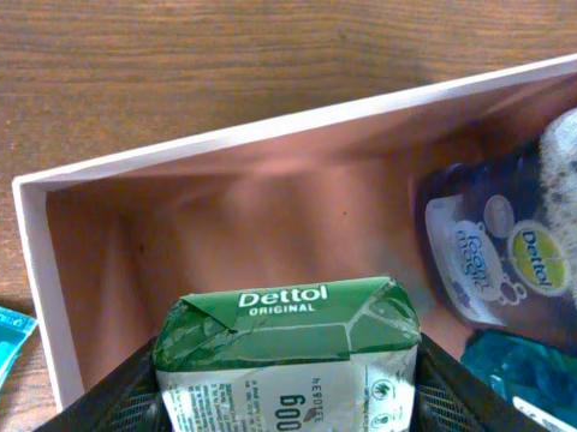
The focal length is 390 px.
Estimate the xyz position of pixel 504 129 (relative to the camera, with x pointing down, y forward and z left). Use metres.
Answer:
(-0.040, 0.178, -0.100)

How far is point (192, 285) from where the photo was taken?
0.19 meters

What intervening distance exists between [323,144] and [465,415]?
0.10 meters

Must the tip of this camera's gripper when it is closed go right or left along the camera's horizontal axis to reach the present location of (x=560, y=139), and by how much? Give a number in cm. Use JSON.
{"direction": "right", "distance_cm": 7.6}

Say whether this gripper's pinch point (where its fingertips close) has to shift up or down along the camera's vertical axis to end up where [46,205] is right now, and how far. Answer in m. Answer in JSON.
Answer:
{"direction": "up", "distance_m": 0.037}

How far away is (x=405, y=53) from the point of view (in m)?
0.21

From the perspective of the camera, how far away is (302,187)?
200 mm

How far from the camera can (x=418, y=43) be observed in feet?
0.71

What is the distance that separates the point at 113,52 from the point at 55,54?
1.11 inches

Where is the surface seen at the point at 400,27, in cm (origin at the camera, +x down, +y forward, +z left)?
(-10.6, 21.6, -6.3)

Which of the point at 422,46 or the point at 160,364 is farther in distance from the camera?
the point at 422,46

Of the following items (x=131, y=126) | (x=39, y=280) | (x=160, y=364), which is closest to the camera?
(x=160, y=364)

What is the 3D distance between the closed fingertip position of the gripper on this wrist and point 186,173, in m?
0.07

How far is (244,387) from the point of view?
0.07m

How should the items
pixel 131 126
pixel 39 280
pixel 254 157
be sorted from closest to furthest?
pixel 39 280 < pixel 254 157 < pixel 131 126

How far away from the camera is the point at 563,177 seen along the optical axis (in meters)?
0.11

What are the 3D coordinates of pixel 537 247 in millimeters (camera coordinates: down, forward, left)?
(10, 116, -75)

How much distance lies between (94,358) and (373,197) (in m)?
0.14

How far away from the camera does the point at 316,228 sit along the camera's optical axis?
0.20 metres

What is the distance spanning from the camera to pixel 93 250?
0.14 metres

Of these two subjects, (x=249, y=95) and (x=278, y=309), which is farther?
(x=249, y=95)

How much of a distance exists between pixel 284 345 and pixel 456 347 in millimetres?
155

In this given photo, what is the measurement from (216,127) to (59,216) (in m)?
0.10

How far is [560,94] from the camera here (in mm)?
143

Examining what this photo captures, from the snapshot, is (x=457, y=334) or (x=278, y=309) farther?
(x=457, y=334)

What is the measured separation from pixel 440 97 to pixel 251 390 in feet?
0.33

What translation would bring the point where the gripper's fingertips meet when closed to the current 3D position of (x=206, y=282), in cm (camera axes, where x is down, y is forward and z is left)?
(-0.2, 9.5, 4.0)
